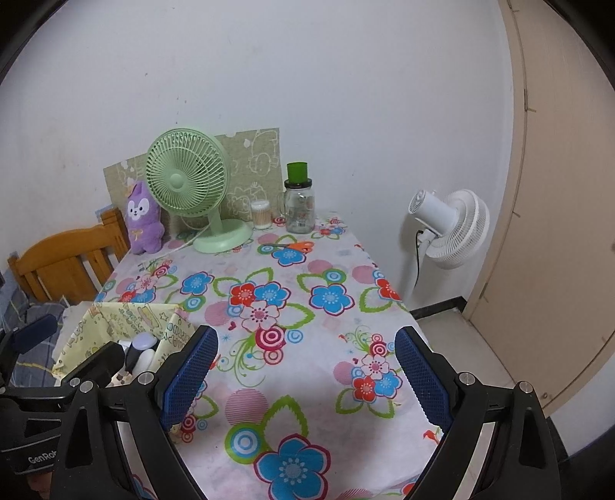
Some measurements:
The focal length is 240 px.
Which object, the white floor fan at (449,227) or the box at (126,313), has more distance to the camera?
Answer:
the white floor fan
How much further from the camera does the spot at pixel (408,216) appear to be than the spot at pixel (135,272)?
Answer:
12.7 in
How far do you reckon the white floor fan at (449,227) is from the box at (126,313)?
Answer:
33.5 in
How much distance lies between the spot at pixel (205,179) and the spot at pixel (408,216), point to point?
Answer:
28.7 in
